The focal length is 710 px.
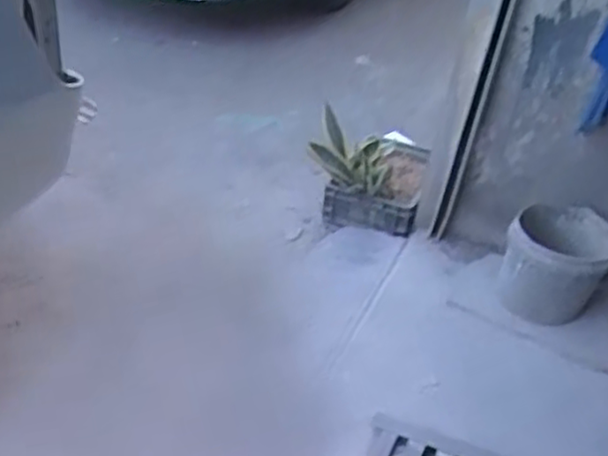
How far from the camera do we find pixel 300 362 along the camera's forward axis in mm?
1654

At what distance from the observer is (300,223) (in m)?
1.875

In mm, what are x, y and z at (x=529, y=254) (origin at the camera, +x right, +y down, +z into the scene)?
(424, 60, 1525)

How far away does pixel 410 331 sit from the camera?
1644 millimetres

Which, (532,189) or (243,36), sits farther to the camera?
(243,36)

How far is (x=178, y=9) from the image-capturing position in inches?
71.50

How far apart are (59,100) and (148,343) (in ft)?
2.553

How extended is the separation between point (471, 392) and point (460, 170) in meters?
0.464

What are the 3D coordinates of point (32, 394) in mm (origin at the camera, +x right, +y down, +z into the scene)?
(-643, 398, 1565)

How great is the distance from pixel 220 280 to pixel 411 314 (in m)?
0.481

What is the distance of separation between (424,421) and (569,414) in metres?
0.259

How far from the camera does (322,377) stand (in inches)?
63.76

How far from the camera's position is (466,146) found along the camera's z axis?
1.582 metres

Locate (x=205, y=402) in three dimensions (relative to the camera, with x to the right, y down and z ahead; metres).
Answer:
(-0.230, 0.408, 1.606)

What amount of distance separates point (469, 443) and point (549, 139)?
0.598 meters

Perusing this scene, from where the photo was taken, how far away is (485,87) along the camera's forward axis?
4.825ft

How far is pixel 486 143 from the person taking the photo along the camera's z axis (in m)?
1.557

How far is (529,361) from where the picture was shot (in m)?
1.556

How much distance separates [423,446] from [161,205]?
905 mm
